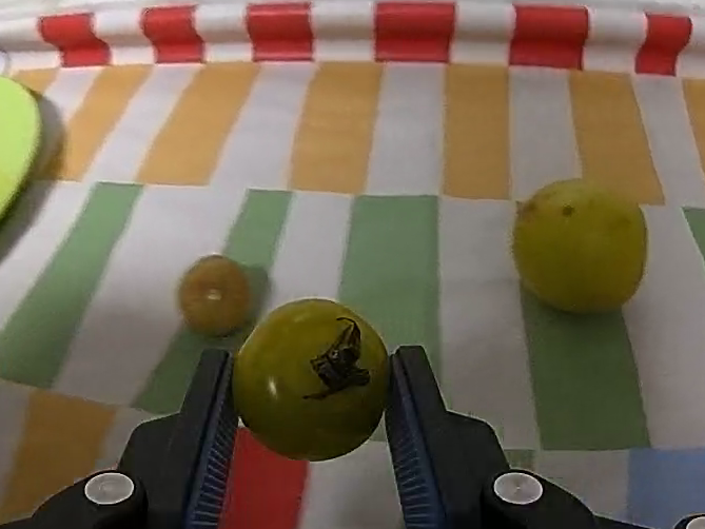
(1) Is the small brownish fruit at (x=213, y=294) more than 1 cm wide, edge to edge?
Options: No | Yes
Solution: Yes
(2) What's the camera's distance to the dark stem at (x=346, y=356)?
Options: 45 cm | 11 cm | 22 cm | 92 cm
Solution: 11 cm
(3) How far is it from the yellow-green fruit at (x=579, y=243) over to the dark stem at (x=346, y=356)?
Options: 7 cm | 12 cm
Solution: 12 cm
(4) Give me the range from the camera to the small brownish fruit at (x=213, y=294).
Options: 22 cm | 45 cm | 91 cm
Solution: 22 cm
(5) In this picture, how far from the camera is the yellow-green fruit at (x=579, y=243)?
Options: 20 cm | 3 cm | 11 cm | 6 cm
Solution: 20 cm
